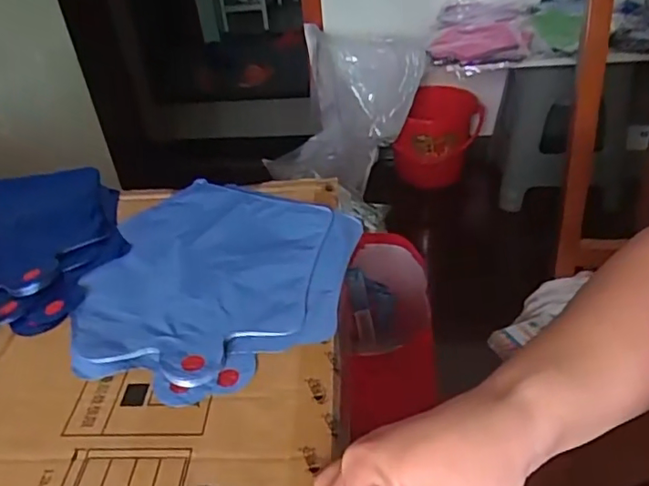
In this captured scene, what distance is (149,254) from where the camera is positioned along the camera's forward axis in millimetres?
506

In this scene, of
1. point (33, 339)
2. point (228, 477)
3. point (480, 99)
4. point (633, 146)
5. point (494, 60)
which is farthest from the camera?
point (480, 99)

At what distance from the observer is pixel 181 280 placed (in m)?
0.465

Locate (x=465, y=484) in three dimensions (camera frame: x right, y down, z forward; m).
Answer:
(0.060, 0.103, 0.241)

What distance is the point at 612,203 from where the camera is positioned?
199.0cm

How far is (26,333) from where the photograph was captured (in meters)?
0.434

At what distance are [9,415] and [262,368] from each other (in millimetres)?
167

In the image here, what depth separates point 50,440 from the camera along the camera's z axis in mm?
355

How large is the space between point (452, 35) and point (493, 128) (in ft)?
1.530

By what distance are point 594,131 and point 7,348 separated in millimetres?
890

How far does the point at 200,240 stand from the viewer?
518mm

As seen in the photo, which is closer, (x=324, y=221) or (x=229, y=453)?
(x=229, y=453)

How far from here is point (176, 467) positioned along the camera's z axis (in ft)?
1.100

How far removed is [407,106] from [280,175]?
0.744m

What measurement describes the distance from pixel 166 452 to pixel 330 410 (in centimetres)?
10.3

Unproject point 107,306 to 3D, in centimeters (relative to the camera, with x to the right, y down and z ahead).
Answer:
(-17.4, 5.1, 45.3)

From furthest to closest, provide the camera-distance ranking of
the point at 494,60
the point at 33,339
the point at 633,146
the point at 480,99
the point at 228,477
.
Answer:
the point at 480,99 > the point at 633,146 > the point at 494,60 > the point at 33,339 > the point at 228,477

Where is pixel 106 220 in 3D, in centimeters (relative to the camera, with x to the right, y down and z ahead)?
(-21.6, -2.2, 56.0)

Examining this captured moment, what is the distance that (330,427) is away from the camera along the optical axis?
0.352 m

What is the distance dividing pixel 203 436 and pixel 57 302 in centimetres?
18.9

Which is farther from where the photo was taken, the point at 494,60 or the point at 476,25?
the point at 476,25

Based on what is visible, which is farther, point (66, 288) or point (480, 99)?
point (480, 99)

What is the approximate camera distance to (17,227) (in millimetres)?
593
